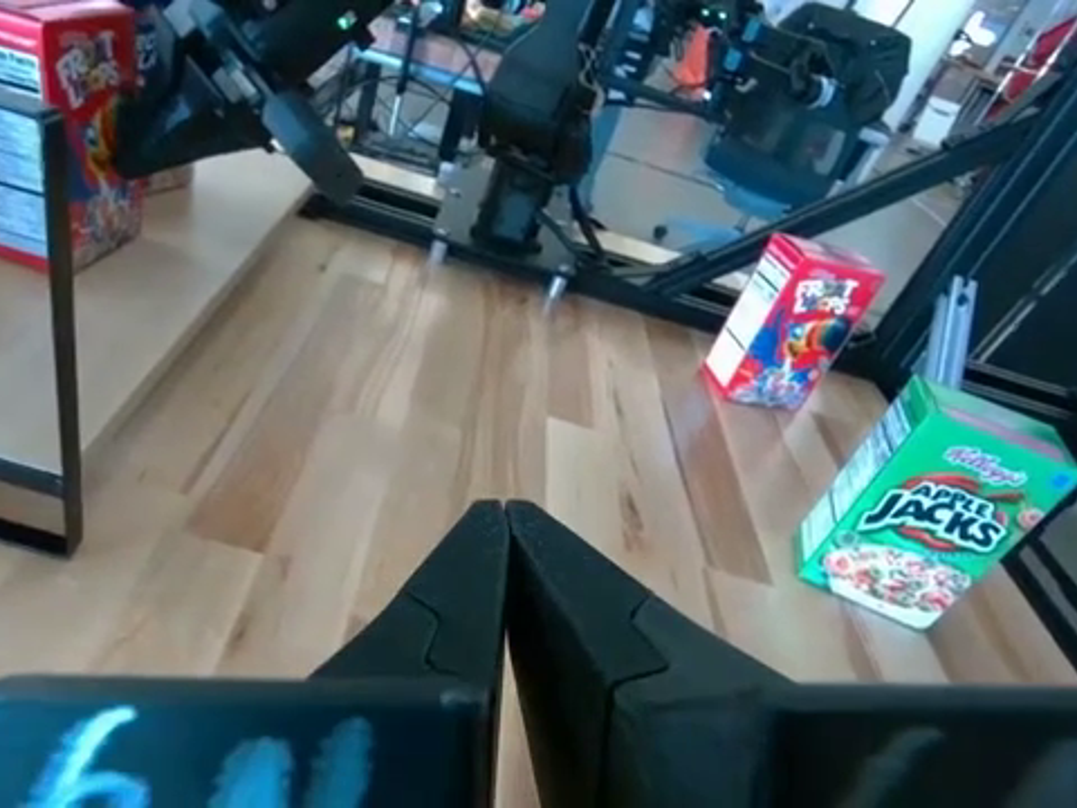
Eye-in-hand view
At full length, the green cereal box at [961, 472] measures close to 13 cm.
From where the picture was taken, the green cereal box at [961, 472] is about 35 cm away.
